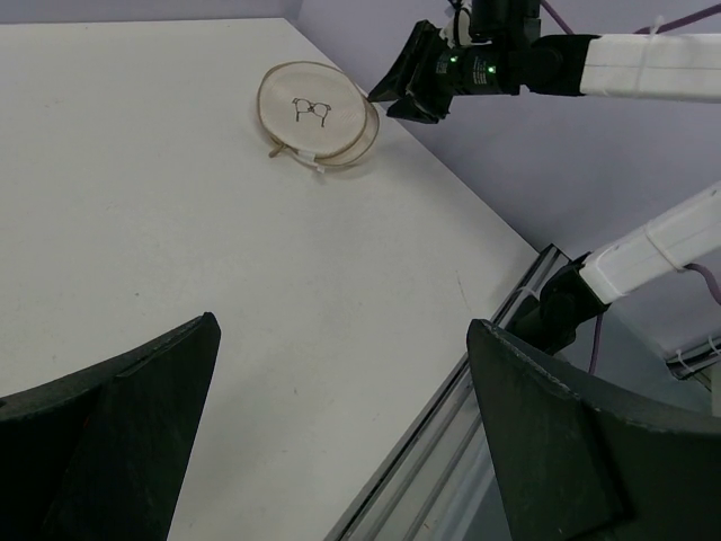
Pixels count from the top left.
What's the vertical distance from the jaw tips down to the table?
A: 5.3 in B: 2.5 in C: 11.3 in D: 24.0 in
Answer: C
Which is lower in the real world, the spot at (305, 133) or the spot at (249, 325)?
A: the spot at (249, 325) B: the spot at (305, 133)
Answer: A
